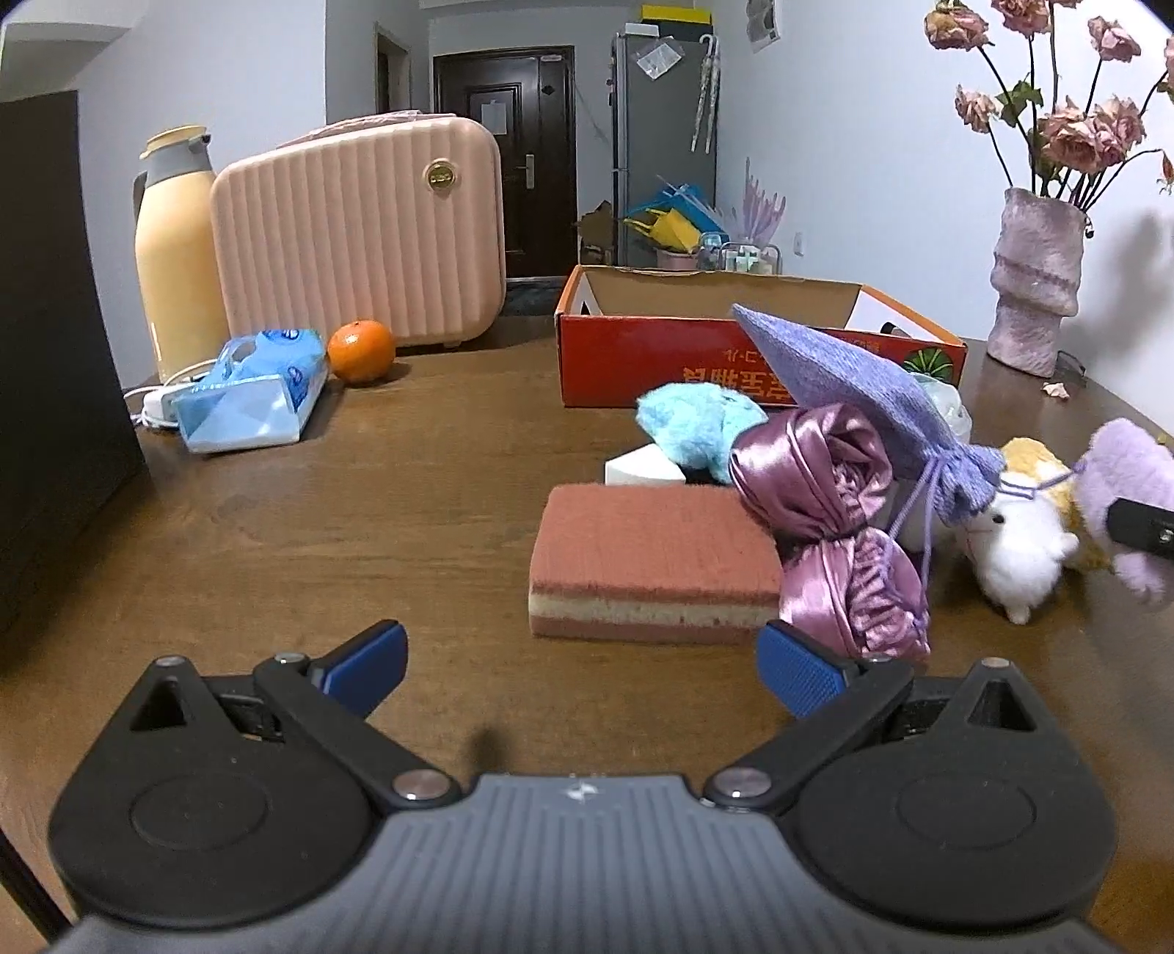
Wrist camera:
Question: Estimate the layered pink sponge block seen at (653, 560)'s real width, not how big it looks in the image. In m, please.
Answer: 0.096m

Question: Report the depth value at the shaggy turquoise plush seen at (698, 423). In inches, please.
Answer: 11.4in

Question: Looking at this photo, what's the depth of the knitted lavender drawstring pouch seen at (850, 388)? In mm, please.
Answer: 192mm

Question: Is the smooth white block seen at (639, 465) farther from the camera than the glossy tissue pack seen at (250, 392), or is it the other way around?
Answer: The glossy tissue pack

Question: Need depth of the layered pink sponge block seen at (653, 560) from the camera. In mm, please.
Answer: 207mm

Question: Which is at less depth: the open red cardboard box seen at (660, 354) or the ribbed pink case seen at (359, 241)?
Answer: The open red cardboard box

